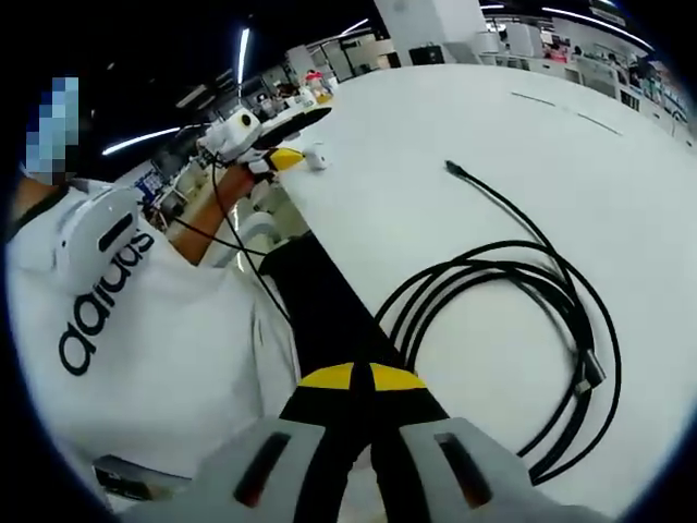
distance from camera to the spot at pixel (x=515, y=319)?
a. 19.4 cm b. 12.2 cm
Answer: b
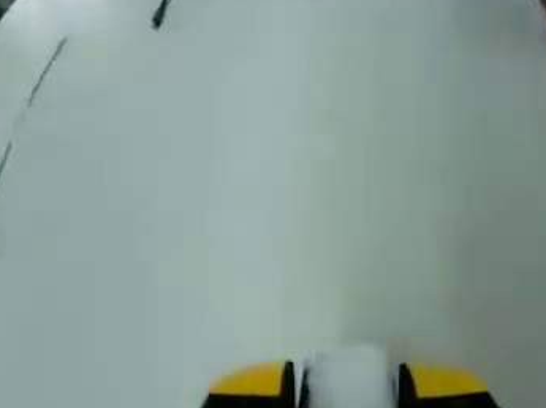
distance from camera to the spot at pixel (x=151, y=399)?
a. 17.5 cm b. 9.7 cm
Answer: a
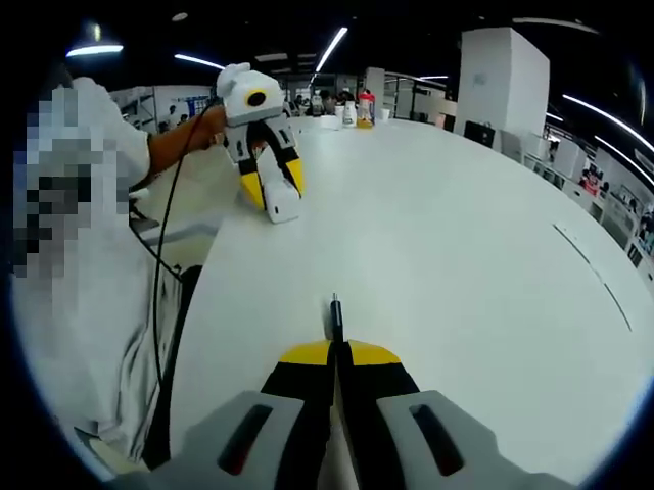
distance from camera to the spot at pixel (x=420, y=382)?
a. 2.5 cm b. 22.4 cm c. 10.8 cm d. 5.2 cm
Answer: c
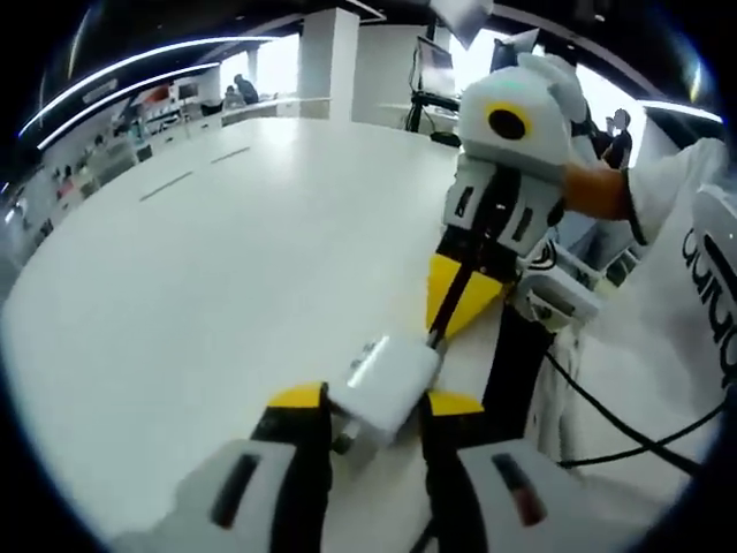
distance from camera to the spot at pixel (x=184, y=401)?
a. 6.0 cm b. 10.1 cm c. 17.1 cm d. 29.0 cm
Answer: b
